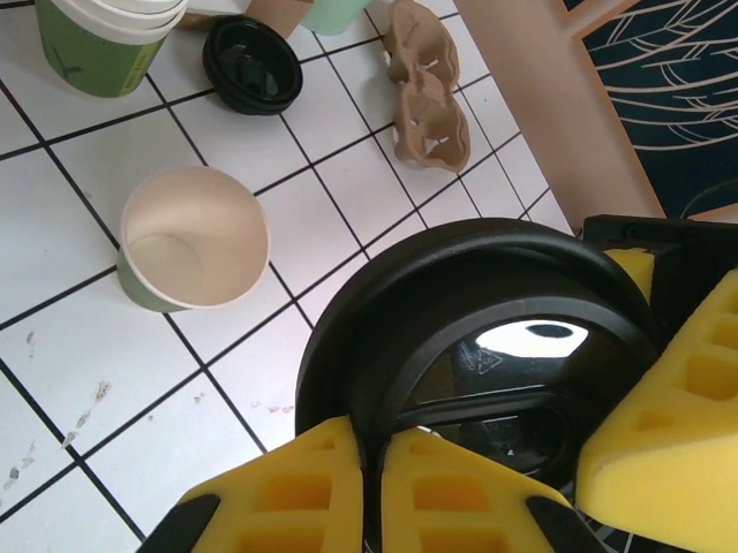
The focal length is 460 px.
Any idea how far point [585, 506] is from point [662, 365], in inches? 1.2 inches
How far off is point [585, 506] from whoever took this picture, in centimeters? The depth is 8.4 centimeters.
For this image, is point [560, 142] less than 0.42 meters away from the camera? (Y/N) N
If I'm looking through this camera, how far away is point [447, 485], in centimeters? Approximately 7.1 centimeters.
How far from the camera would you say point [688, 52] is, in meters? Roughly 0.586 meters from the viewpoint.
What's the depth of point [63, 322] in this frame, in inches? Depth: 12.2 inches.
